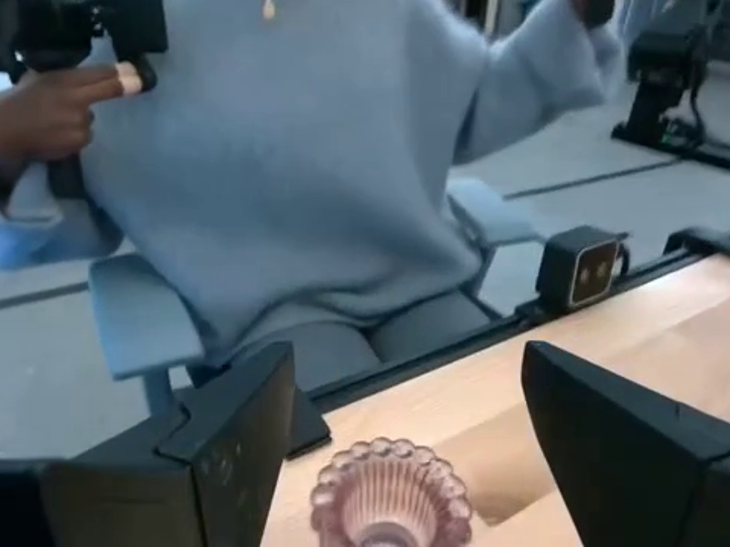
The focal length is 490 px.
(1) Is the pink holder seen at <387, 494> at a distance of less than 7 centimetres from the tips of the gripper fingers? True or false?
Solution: True.
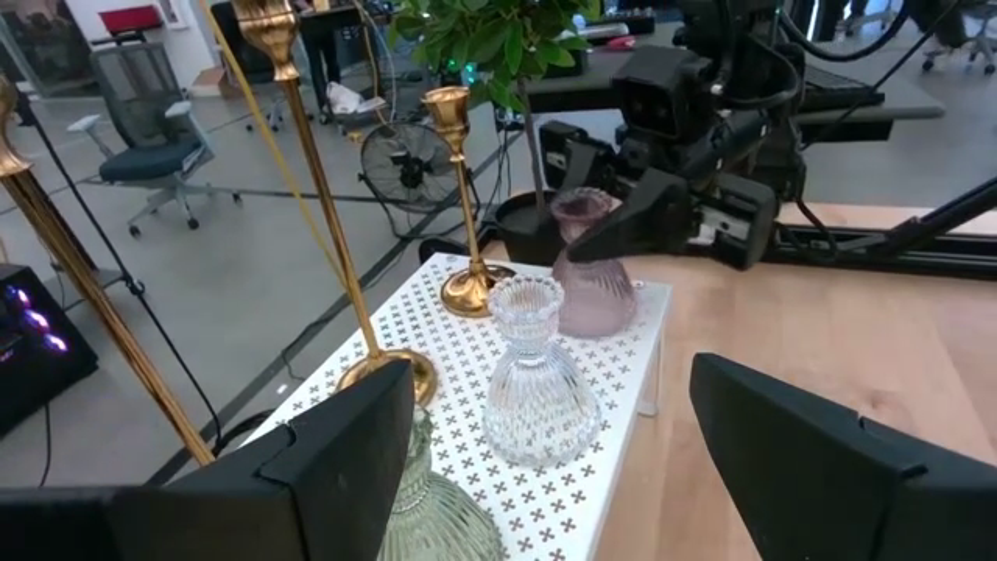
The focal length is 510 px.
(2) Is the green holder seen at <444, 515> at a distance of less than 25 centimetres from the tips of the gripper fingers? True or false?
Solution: True.
